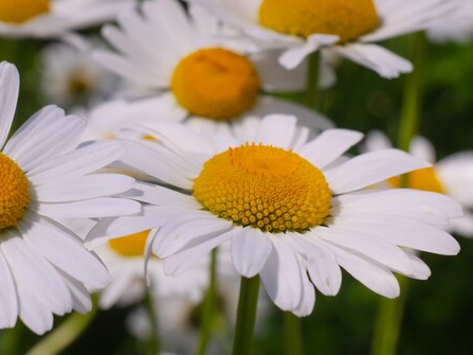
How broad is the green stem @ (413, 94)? 0.1 inches
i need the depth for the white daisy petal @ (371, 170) 7.2 inches
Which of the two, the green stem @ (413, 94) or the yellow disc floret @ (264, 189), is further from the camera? the green stem
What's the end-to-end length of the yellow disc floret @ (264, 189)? 0.7 inches
